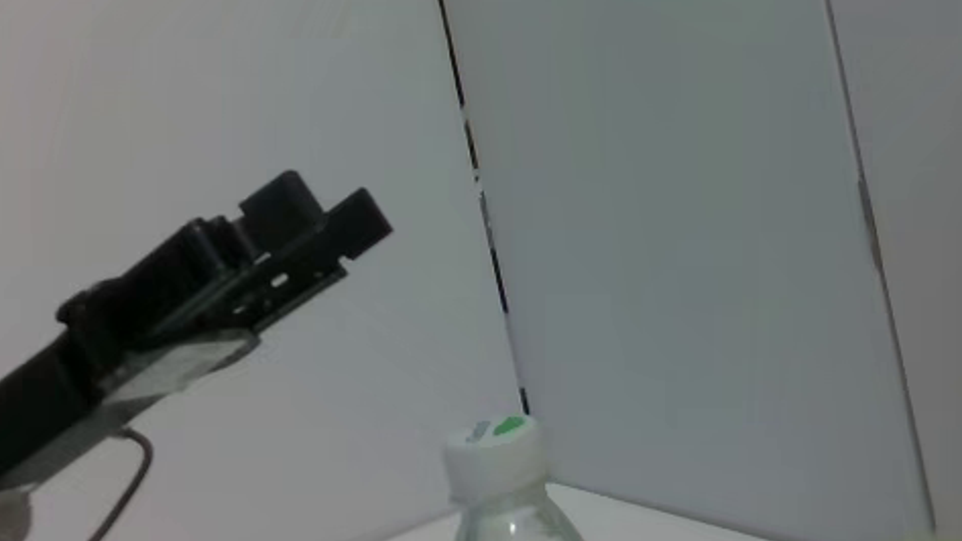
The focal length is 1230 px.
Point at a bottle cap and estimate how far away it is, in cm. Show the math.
Position in the image: (495, 448)
Edges: (447, 471), (544, 448)
Apparent span = √((544 − 447)² + (471 − 448)²) = 100 px
Real span ≈ 3.1 cm
Distance from the camera = focal length × real span / apparent span = 1230 × 3.1 / 100 = 38.1 cm
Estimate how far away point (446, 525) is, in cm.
89.9
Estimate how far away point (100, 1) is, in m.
0.82
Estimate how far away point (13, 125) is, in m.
0.79
